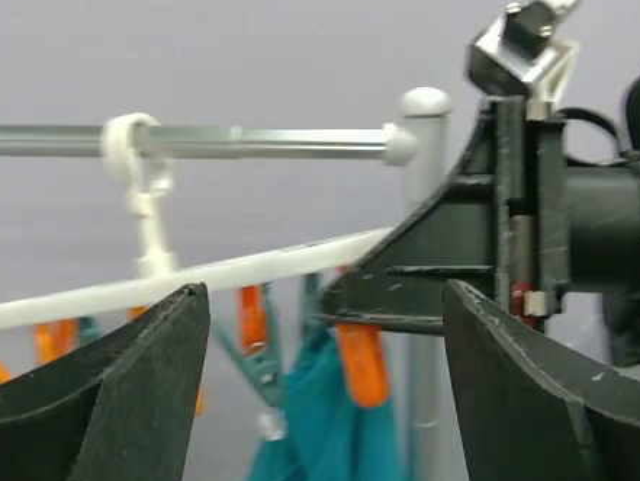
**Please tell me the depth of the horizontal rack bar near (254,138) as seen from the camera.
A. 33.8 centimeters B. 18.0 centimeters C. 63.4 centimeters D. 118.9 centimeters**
A

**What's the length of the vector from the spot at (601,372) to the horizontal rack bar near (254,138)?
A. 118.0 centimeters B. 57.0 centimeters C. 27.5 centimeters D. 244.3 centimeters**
C

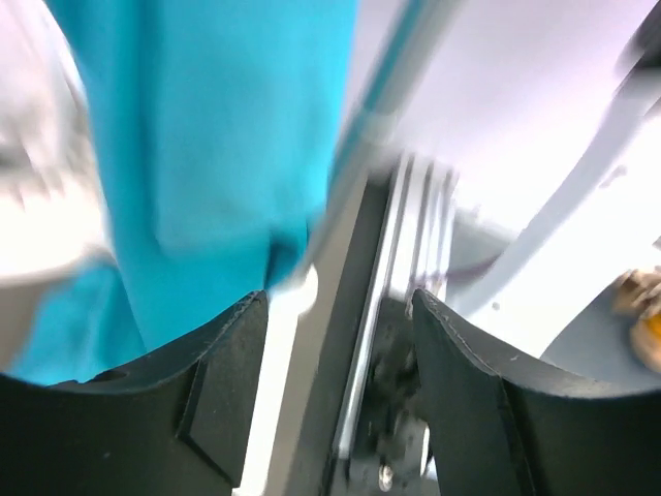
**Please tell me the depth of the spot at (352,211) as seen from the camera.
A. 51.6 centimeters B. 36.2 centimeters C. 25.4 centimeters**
A

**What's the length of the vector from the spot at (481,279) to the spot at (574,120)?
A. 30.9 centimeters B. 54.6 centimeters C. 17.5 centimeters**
A

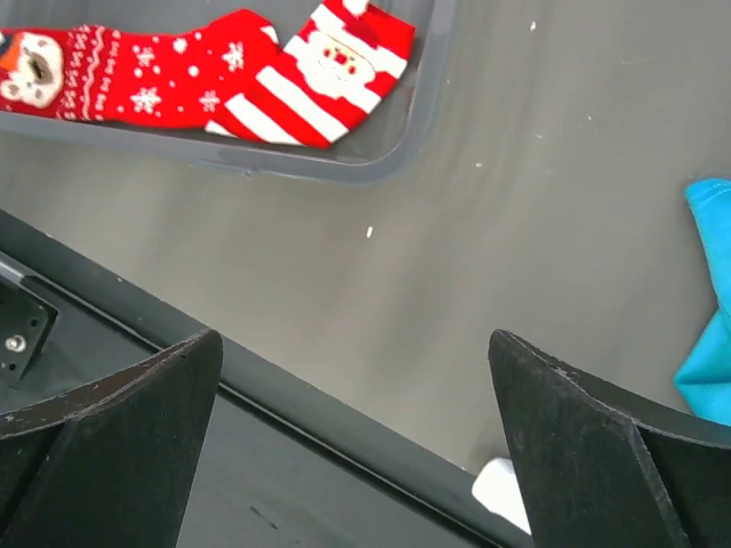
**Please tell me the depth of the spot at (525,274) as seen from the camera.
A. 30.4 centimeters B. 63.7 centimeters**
A

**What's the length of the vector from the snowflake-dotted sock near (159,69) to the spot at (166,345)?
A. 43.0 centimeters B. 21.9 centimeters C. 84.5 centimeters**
B

